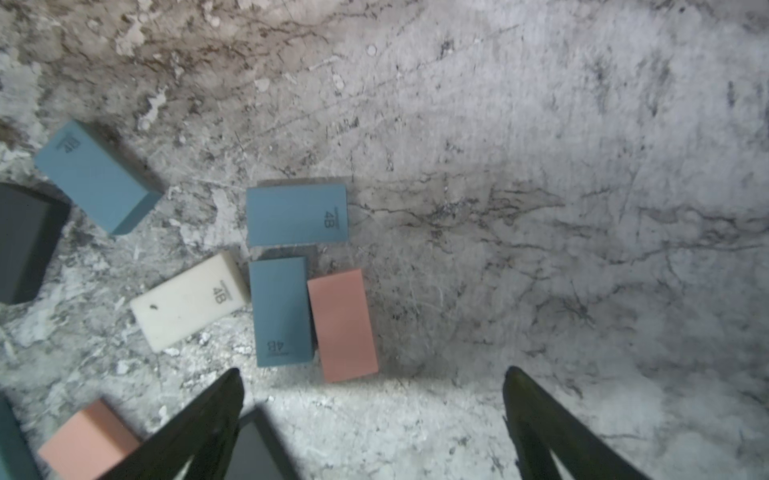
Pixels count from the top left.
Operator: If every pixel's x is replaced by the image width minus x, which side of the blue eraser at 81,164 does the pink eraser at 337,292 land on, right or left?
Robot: Left.
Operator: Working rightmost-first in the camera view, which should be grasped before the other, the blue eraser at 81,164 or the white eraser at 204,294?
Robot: The white eraser.
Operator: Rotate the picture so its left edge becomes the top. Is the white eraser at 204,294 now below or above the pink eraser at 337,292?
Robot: Above.
